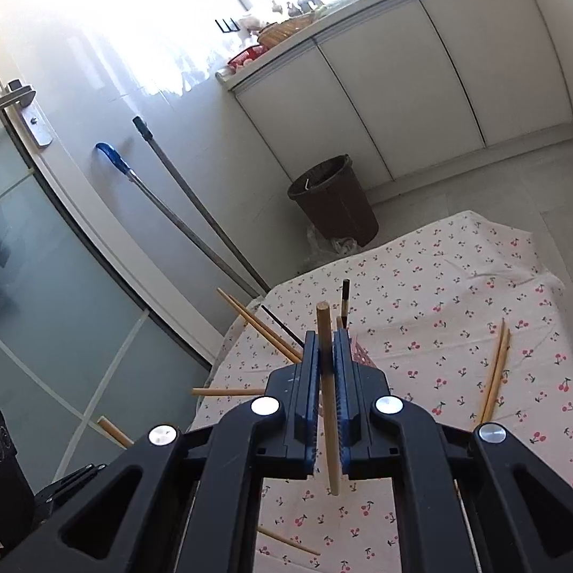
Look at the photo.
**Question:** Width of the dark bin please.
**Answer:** 21.4 centimetres

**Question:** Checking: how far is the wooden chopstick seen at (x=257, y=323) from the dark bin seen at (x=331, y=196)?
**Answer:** 75.9 centimetres

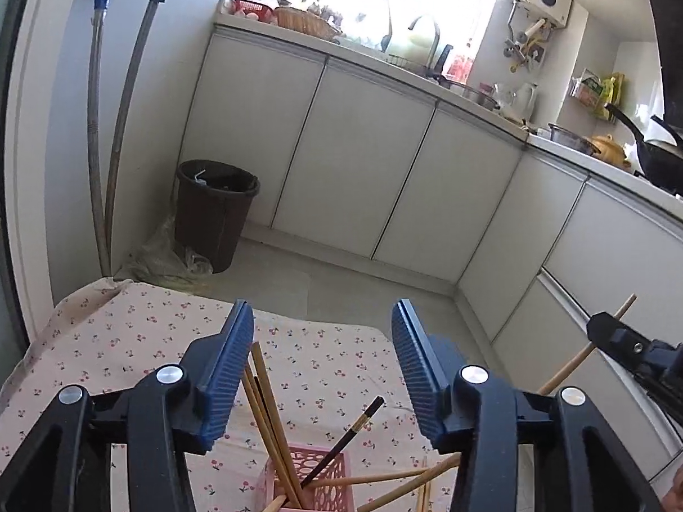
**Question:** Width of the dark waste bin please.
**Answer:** 21.5 centimetres

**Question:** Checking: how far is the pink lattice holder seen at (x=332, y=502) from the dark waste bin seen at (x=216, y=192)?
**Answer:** 80.4 centimetres

